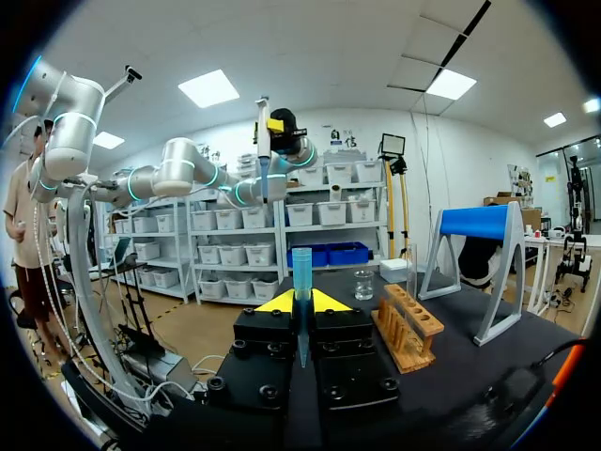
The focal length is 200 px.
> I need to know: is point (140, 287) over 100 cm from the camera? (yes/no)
Yes.
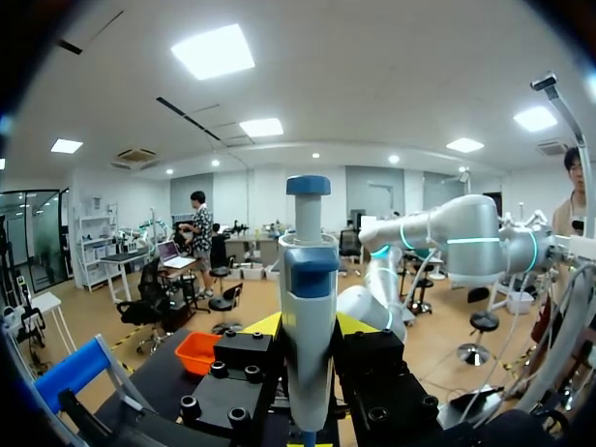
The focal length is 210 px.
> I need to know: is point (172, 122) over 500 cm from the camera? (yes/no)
No.
